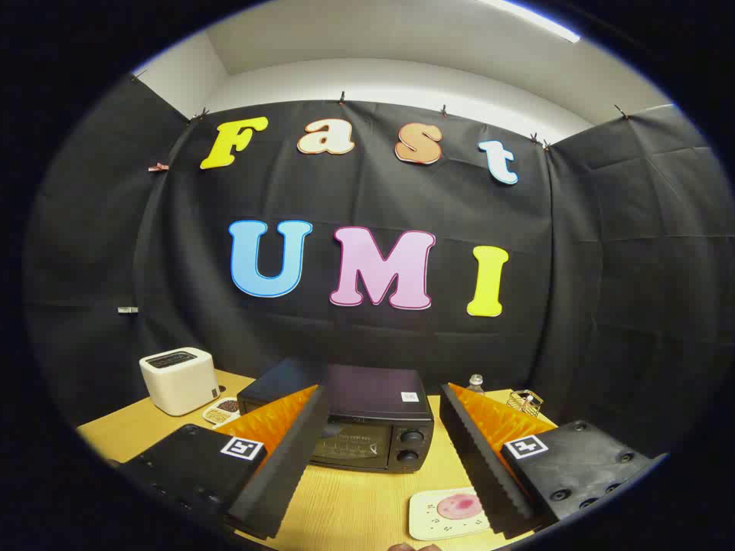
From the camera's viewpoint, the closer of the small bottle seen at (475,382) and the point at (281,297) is the small bottle seen at (475,382).
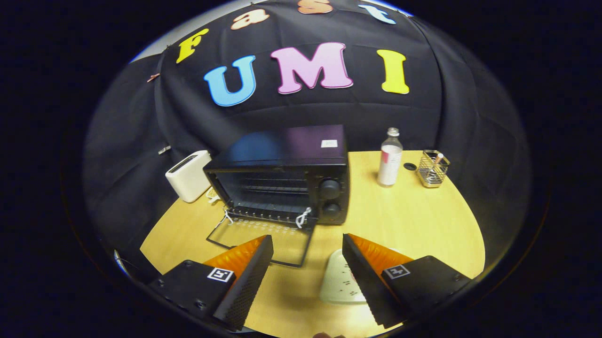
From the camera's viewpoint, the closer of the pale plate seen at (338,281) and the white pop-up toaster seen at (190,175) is the pale plate.
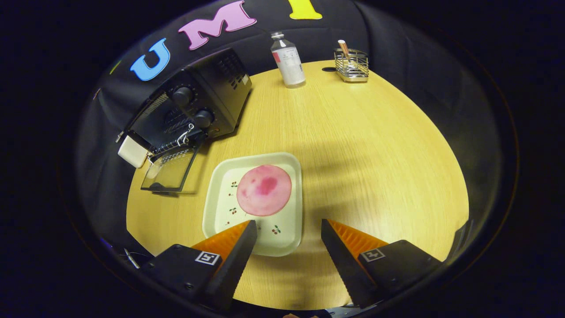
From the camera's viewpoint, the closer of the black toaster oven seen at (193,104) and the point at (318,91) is the black toaster oven seen at (193,104).
